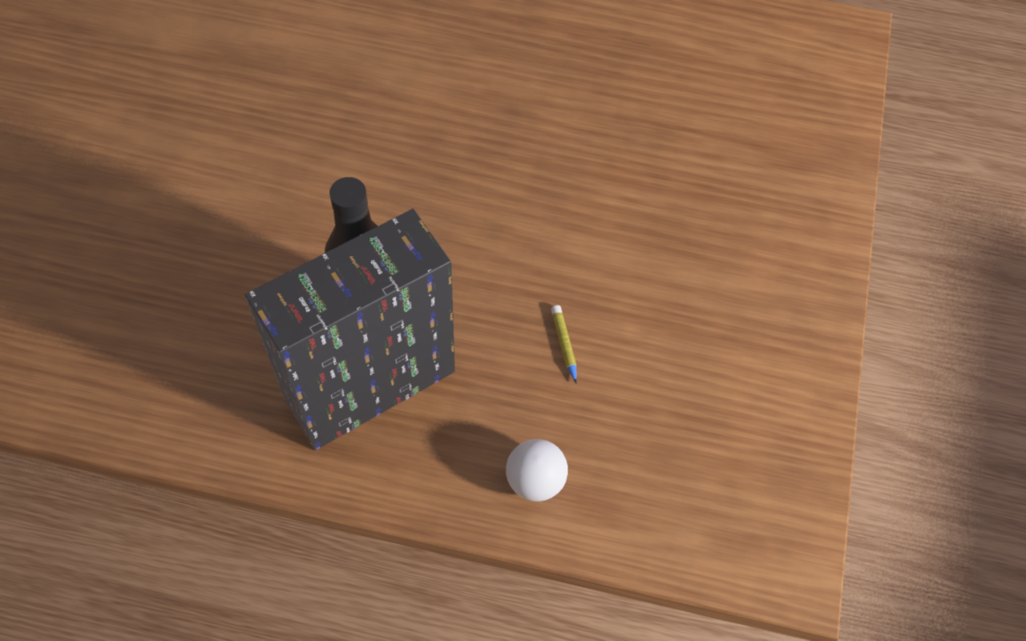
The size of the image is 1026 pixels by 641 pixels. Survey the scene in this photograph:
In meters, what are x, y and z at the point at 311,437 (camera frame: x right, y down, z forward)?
(-0.186, 0.108, 1.008)

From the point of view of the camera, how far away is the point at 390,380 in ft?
3.302

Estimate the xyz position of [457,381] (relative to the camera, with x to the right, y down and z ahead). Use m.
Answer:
(-0.055, 0.060, 1.075)

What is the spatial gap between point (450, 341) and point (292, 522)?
76.5 centimetres

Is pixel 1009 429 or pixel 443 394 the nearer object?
pixel 443 394

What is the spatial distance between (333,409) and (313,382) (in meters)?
0.073

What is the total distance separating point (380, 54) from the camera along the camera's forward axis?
1.262 m

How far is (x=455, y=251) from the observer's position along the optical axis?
1.143 metres

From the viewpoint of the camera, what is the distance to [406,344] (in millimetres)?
966

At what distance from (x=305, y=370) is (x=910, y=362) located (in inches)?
49.25

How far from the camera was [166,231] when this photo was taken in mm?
1143

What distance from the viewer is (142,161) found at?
1.183 meters

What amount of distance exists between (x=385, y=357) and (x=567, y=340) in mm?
210

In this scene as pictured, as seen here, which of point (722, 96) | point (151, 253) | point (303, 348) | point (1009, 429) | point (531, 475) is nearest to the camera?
point (303, 348)

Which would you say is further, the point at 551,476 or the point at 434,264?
the point at 551,476

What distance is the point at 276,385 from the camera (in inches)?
41.99

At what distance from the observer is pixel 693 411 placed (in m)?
1.069

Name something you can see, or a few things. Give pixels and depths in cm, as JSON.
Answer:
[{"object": "box", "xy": [359, 327], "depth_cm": 88.8}]
